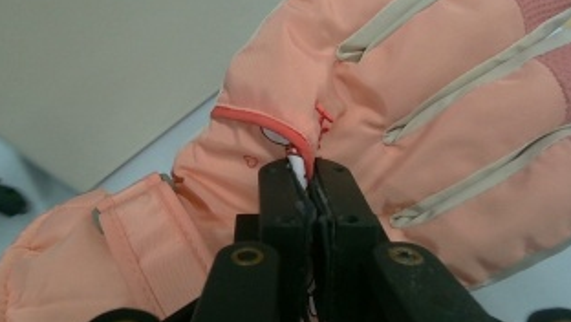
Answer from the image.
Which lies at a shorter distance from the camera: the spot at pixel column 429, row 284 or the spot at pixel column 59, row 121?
The spot at pixel column 429, row 284.
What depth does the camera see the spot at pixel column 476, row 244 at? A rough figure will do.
10 centimetres.
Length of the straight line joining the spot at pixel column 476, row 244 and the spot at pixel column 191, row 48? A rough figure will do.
17 centimetres.
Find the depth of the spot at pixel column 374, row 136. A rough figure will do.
11 centimetres.
